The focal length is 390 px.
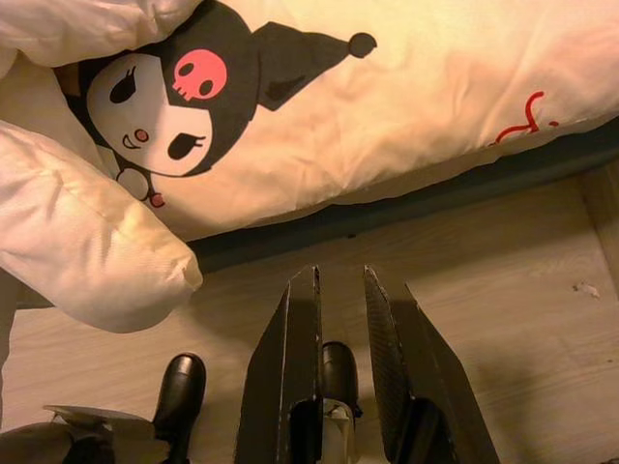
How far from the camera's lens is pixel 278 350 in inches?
3.01

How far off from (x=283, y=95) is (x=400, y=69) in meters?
0.086

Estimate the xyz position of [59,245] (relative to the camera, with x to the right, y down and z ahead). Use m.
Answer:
(-0.114, 0.005, 0.171)

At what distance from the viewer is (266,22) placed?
0.973 feet

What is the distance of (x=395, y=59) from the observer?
27.9 centimetres

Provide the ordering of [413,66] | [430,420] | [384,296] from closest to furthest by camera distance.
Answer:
[430,420], [384,296], [413,66]

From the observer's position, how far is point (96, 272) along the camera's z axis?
17.6cm

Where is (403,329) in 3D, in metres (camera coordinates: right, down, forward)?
(0.018, 0.020, 0.080)

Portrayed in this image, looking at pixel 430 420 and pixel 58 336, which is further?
pixel 58 336

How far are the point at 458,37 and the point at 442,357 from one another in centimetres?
26.8

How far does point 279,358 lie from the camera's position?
7.4cm

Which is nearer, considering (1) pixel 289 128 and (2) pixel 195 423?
(1) pixel 289 128

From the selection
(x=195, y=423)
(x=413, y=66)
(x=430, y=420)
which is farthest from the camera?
(x=195, y=423)

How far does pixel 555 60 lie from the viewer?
0.876ft

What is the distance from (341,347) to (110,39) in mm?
580

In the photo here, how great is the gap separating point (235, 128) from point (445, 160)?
0.524 feet

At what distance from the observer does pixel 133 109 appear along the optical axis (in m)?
0.291

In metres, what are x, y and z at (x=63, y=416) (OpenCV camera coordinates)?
(-0.278, 0.199, 0.425)

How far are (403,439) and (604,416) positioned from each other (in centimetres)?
81.6

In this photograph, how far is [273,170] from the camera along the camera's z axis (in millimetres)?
290

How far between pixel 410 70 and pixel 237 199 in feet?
0.512

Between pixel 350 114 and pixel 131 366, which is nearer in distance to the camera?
pixel 350 114

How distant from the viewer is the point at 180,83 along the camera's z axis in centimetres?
29.3
